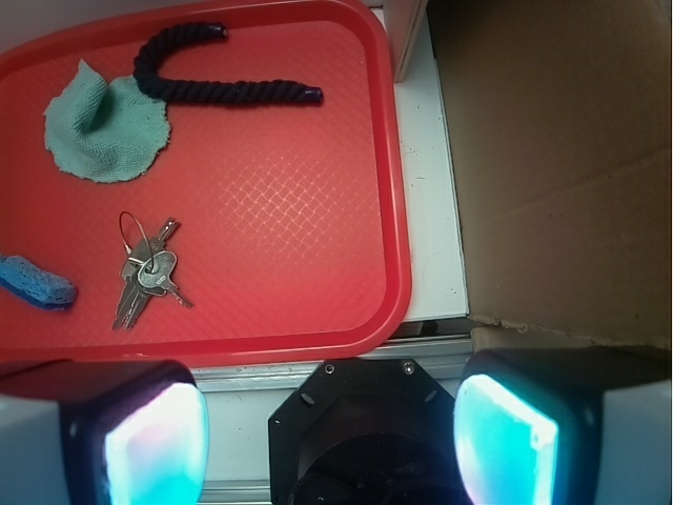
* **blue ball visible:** False.
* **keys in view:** True.
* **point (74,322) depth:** 28 cm.
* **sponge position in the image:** (37,283)
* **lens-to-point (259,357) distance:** 27 cm.
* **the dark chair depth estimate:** Not in the image.
